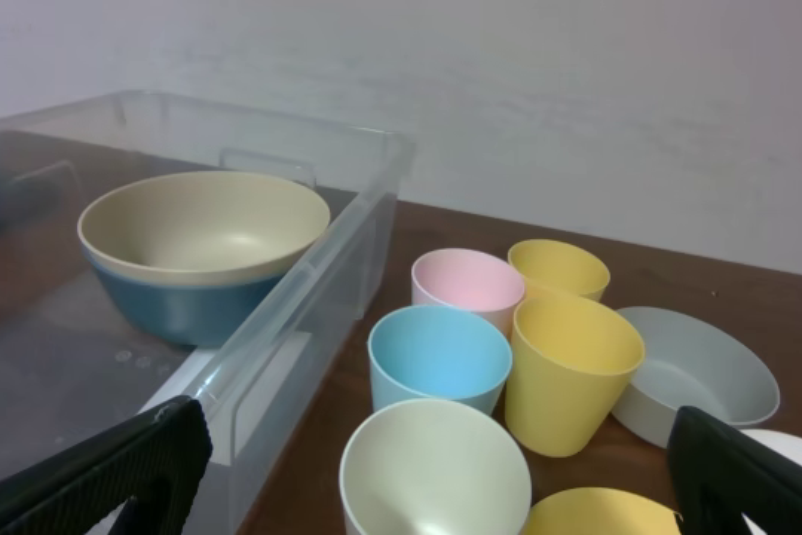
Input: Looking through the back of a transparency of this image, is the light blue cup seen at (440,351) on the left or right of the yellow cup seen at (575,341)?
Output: right
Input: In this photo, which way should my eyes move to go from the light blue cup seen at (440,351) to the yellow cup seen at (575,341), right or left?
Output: right
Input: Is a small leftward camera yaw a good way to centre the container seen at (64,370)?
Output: yes
